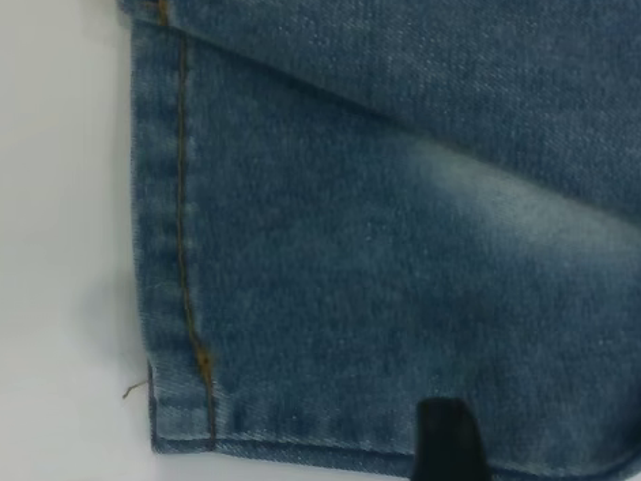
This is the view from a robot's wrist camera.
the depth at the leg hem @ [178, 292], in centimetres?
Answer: 23.7 cm.
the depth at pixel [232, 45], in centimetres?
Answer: 24.1 cm.
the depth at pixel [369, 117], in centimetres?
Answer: 25.0 cm.
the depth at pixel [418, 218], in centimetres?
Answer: 24.6 cm.
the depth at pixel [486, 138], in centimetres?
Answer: 24.1 cm.
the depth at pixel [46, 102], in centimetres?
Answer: 25.2 cm.
